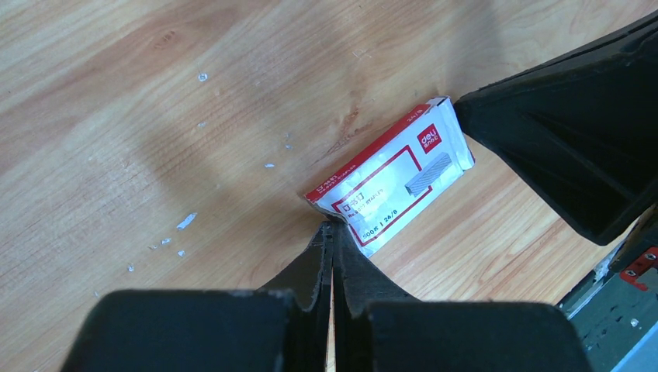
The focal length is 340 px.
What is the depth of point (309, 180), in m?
0.144
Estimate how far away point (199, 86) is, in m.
0.118
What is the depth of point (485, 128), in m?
0.146
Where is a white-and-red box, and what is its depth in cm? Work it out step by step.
Position in the image: (389, 182)
Endpoints: (345, 219), (459, 128)
Span in the image = sqrt((459 - 345)**2 + (219 - 128)**2) = 146 px
True span ~ 6.6 cm
Depth = focal length * true span / span in the image = 340 * 6.6 / 146 = 15.4 cm
